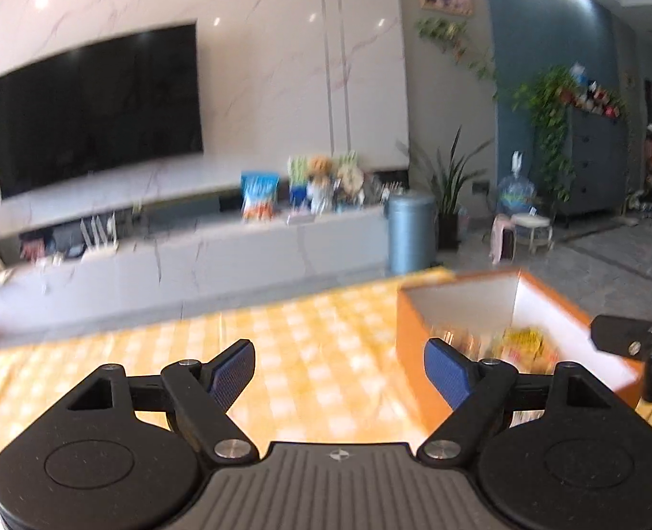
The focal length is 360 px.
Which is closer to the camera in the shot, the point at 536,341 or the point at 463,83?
the point at 536,341

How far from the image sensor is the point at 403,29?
1.747m

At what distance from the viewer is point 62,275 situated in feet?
4.440

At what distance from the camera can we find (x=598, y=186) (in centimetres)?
226.4

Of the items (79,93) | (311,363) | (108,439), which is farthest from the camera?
(79,93)

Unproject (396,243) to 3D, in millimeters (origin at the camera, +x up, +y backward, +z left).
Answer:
(106, -1728, -347)

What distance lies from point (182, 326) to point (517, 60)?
2.637 m

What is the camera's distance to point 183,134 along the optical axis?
4.913 ft

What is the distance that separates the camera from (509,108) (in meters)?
2.071

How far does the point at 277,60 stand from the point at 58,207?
1.374 metres

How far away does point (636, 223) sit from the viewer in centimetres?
231.0

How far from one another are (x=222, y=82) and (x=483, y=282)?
1596 millimetres

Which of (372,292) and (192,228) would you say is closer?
(372,292)

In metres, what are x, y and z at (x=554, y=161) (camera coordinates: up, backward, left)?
(0.758, -2.161, -1.677)

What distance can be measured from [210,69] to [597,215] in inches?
126.61

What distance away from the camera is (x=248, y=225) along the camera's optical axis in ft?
5.531

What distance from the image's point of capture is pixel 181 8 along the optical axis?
1329 millimetres

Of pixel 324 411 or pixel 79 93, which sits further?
pixel 79 93

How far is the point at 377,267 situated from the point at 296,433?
4.949 feet

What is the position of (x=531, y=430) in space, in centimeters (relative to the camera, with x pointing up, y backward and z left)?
(-3.4, -5.9, -4.2)

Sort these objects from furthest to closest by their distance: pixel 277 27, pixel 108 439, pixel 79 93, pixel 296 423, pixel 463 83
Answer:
pixel 463 83, pixel 277 27, pixel 79 93, pixel 296 423, pixel 108 439

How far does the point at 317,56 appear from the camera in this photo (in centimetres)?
165.4

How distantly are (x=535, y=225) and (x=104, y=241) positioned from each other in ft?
7.755
